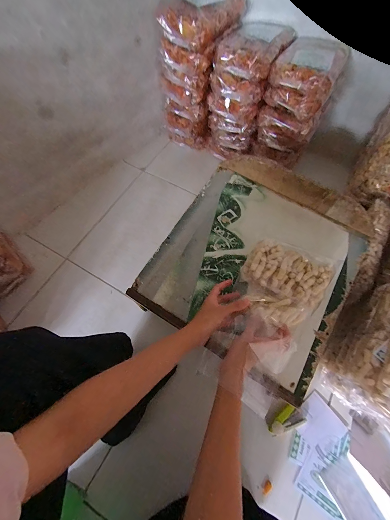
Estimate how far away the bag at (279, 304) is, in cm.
45.2
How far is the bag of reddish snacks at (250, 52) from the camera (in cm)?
67.5
